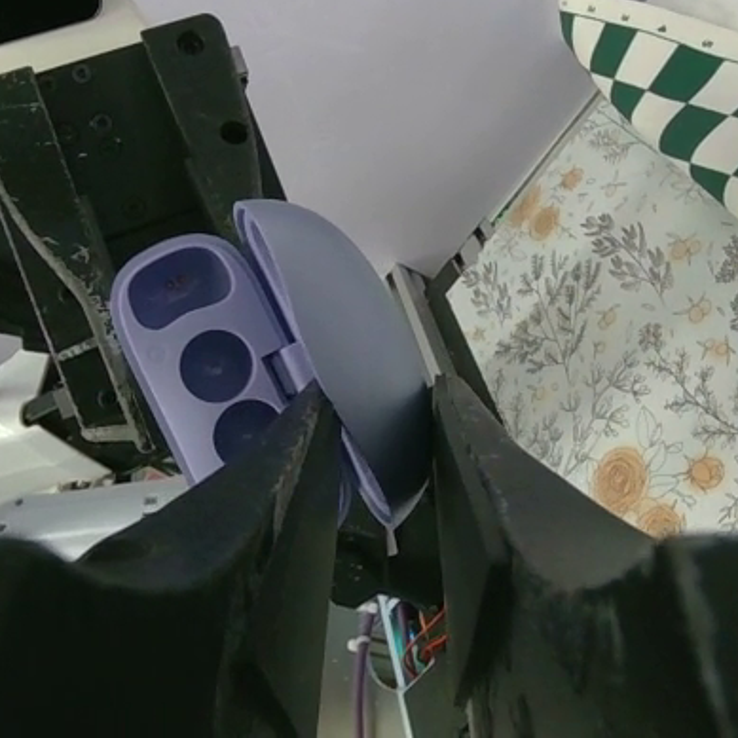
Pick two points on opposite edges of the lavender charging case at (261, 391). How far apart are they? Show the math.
Real span ≈ 4.5 cm
Endpoints: (167, 439), (404, 320)
Apparent span = √((404 − 167)² + (439 − 320)²) = 265 px
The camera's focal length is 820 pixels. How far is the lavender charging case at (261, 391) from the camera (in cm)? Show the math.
Distance = focal length × real span / apparent span = 820 × 4.5 / 265 = 13.9 cm
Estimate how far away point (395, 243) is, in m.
0.77
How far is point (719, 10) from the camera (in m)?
0.55
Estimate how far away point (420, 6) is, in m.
0.65
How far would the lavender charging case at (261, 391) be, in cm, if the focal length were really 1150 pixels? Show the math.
Distance = focal length × real span / apparent span = 1150 × 4.5 / 265 = 19.5 cm
